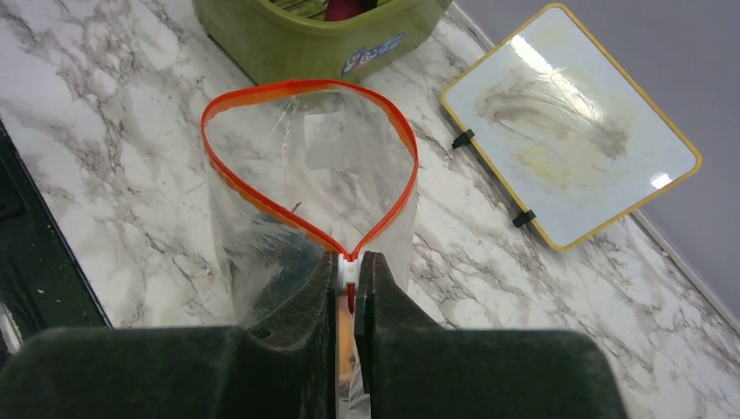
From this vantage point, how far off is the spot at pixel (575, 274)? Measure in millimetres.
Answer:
I'd say 554 millimetres.
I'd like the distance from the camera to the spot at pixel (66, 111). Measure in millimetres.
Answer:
The camera is 438 millimetres from the spot at pixel (66, 111).
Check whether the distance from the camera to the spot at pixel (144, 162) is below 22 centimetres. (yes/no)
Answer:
No
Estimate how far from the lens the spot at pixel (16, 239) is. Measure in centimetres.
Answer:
37.2 centimetres, roughly.
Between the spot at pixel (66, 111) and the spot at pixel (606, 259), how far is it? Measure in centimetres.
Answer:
Just about 76.3 centimetres.
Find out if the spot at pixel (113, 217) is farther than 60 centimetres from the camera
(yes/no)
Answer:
No
